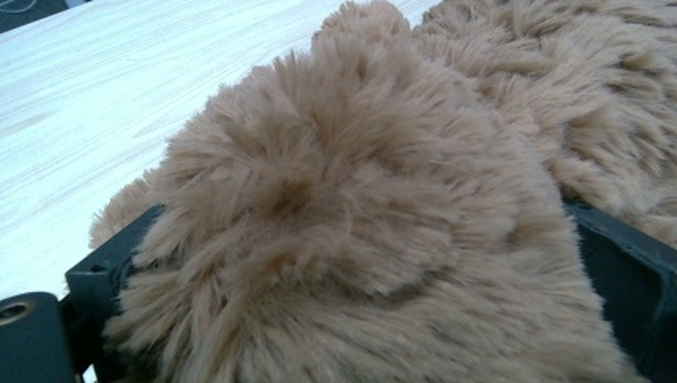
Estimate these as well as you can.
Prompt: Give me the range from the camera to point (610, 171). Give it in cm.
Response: 7.9

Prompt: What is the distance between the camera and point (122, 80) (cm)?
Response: 24.0

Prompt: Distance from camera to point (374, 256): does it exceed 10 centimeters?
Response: No.

